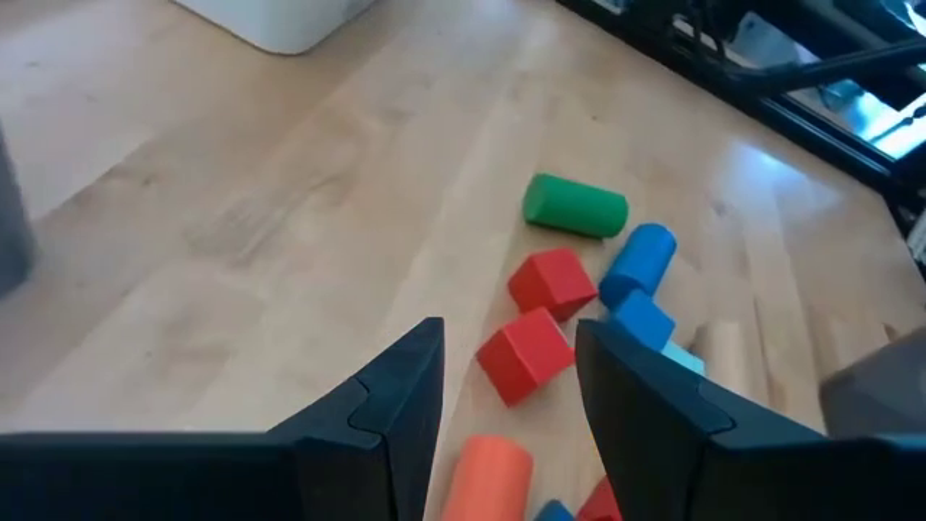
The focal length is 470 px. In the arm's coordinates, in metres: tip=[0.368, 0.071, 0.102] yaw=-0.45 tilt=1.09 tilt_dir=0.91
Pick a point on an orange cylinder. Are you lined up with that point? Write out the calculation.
Orange cylinder: at (489, 471)
Where the gripper would land if it went straight down: (392, 473)
Offset right in the picture ≈ 0.030 m
Offset up in the picture ≈ -0.003 m
Picture right, in the arm's axes = (cos(yaw), sin(yaw)) = (cos(-0.45), sin(-0.45)) = (0.900, -0.435)
Picture up, in the arm's axes = (-sin(yaw), cos(yaw)) = (0.435, 0.900)
Move = offset right * picture right + offset up * picture up = 0.030 * (0.900, -0.435) + (-0.003) * (0.435, 0.900) = (0.026, -0.016) m
Goal = tip + move = (0.368, 0.071) + (0.026, -0.016) = (0.394, 0.055) m
Distance to move = sqrt(0.026^2 + (-0.016)^2) = 0.031 m
Lined up (within 0.02 m)? 0.031 >= 0.02, so no
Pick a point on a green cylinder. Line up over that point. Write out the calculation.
Green cylinder: at (575, 203)
Where the gripper would land if it went straight down: (392, 473)
Offset right in the picture ≈ 0.088 m
Offset up in the picture ≈ 0.157 m
Picture right, in the arm's axes = (cos(yaw), sin(yaw)) = (cos(-0.45), sin(-0.45)) = (0.900, -0.435)
Picture up, in the arm's axes = (-sin(yaw), cos(yaw)) = (0.435, 0.900)
Move = offset right * picture right + offset up * picture up = 0.088 * (0.900, -0.435) + 0.157 * (0.435, 0.900) = (0.147, 0.103) m
Goal = tip + move = (0.368, 0.071) + (0.147, 0.103) = (0.515, 0.174) m
Distance to move = sqrt(0.147^2 + 0.103^2) = 0.179 m
Lined up already (within 0.02 m)? 0.179 >= 0.02, so no
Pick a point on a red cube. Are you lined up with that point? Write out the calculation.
Red cube: at (524, 355)
Where the gripper would land if it went straight down: (392, 473)
Offset right in the picture ≈ 0.045 m
Offset up in the picture ≈ 0.045 m
Picture right, in the arm's axes = (cos(yaw), sin(yaw)) = (cos(-0.45), sin(-0.45)) = (0.900, -0.435)
Picture up, in the arm's axes = (-sin(yaw), cos(yaw)) = (0.435, 0.900)
Move = offset right * picture right + offset up * picture up = 0.045 * (0.900, -0.435) + 0.045 * (0.435, 0.900) = (0.060, 0.021) m
Goal = tip + move = (0.368, 0.071) + (0.060, 0.021) = (0.428, 0.092) m
Distance to move = sqrt(0.060^2 + 0.021^2) = 0.064 m
Lined up (within 0.02 m)? 0.064 >= 0.02, so no
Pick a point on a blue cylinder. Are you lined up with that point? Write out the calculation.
Blue cylinder: at (641, 261)
Where the gripper would land if it went straight down: (392, 473)
Offset right in the picture ≈ 0.127 m
Offset up in the picture ≈ 0.123 m
Picture right, in the arm's axes = (cos(yaw), sin(yaw)) = (cos(-0.45), sin(-0.45)) = (0.900, -0.435)
Picture up, in the arm's axes = (-sin(yaw), cos(yaw)) = (0.435, 0.900)
Move = offset right * picture right + offset up * picture up = 0.127 * (0.900, -0.435) + 0.123 * (0.435, 0.900) = (0.168, 0.055) m
Goal = tip + move = (0.368, 0.071) + (0.168, 0.055) = (0.536, 0.126) m
Distance to move = sqrt(0.168^2 + 0.055^2) = 0.177 m
Lined up (within 0.02 m)? 0.177 >= 0.02, so no
